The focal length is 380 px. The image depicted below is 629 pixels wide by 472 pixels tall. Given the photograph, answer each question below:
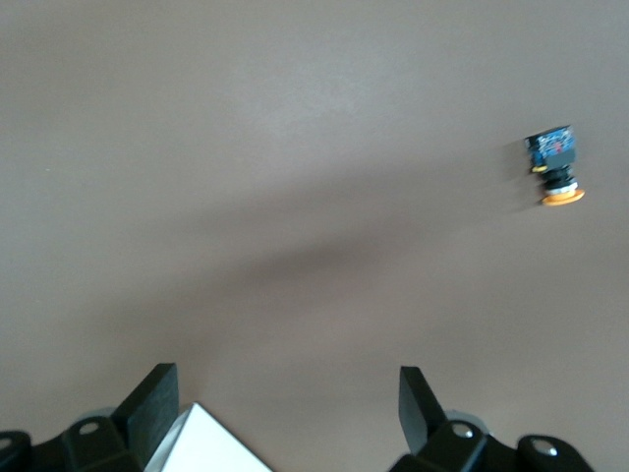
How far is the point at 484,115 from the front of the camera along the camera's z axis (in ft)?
1.361

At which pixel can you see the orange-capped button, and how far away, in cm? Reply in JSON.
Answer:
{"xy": [552, 166], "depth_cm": 40.0}

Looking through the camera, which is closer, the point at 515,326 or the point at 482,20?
the point at 482,20

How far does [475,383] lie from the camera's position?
496 mm

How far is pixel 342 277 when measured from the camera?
461 mm

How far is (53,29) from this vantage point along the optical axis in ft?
1.297

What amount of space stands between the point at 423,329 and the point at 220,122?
346mm

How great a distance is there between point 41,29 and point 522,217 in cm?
56.5

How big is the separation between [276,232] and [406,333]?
0.207 m

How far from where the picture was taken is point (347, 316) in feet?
1.553

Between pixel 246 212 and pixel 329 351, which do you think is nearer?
pixel 246 212

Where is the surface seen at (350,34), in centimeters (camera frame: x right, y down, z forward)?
(3.5, -21.2, 39.6)

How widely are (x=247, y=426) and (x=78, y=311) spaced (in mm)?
265

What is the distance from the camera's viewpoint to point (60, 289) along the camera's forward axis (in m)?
0.466

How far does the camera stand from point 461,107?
1.355 feet

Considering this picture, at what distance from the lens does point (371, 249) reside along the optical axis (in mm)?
452

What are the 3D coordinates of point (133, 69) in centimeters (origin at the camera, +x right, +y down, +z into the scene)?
(-19.7, -18.0, 40.5)
